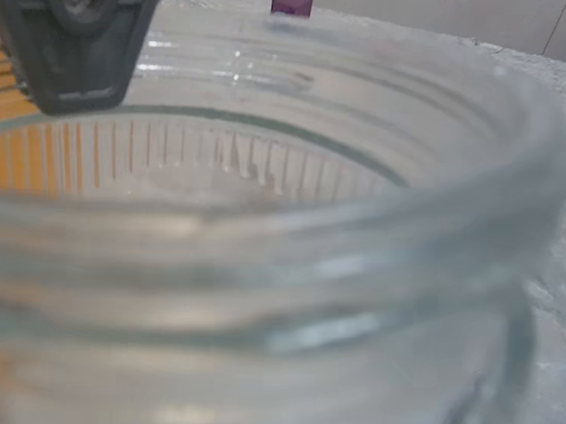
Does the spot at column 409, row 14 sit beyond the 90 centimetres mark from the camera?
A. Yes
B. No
B
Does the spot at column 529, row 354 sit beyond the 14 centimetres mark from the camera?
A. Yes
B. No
A
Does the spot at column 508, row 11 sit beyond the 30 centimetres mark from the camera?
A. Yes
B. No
A
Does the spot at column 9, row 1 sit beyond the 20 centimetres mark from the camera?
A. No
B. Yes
A
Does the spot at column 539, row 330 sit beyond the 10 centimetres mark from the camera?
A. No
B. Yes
B
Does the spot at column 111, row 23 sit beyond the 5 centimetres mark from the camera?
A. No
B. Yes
B
